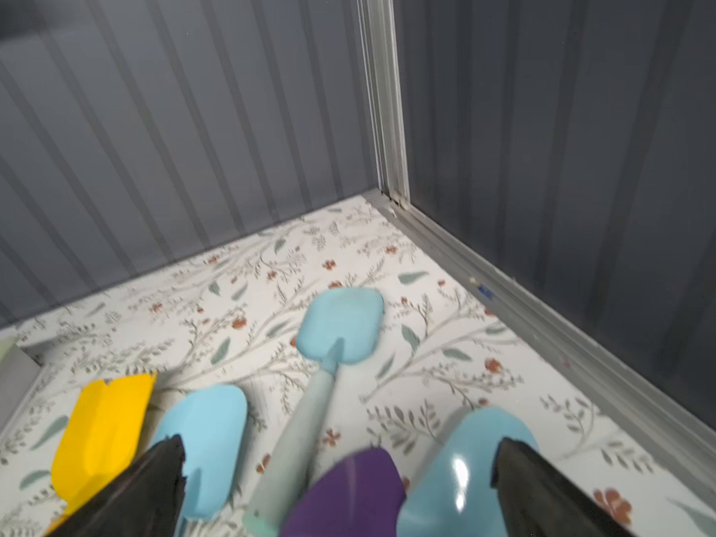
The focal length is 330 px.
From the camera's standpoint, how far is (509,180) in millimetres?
349

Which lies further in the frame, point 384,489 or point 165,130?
point 165,130

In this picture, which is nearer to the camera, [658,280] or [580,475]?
[580,475]

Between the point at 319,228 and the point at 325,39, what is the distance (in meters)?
0.24

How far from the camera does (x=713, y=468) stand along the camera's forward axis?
0.19 metres

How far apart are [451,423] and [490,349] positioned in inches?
2.74

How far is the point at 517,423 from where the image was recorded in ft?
0.68

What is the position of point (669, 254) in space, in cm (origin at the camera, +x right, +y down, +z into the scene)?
(21.3, -0.9, 23.6)

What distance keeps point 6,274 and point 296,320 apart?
0.43 m

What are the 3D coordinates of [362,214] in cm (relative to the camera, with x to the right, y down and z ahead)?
(0.5, -7.2, 47.8)

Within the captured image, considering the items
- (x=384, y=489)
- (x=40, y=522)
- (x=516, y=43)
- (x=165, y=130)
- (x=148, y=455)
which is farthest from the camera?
(x=165, y=130)

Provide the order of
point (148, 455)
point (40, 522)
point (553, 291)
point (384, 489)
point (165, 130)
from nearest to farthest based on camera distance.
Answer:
point (148, 455) < point (384, 489) < point (40, 522) < point (553, 291) < point (165, 130)

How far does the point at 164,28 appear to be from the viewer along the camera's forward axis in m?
0.38

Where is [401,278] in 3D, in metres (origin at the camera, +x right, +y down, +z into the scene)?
(0.045, 0.010, 0.354)

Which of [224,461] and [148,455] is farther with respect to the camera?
[224,461]

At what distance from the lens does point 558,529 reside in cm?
7.7

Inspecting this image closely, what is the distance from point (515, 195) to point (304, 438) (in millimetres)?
293

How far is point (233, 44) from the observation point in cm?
41.3

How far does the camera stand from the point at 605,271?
0.930 feet

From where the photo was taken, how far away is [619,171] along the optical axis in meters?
0.25

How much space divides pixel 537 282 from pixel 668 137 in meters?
0.17

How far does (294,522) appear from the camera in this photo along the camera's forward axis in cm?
18.0

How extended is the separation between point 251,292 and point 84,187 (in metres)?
0.27
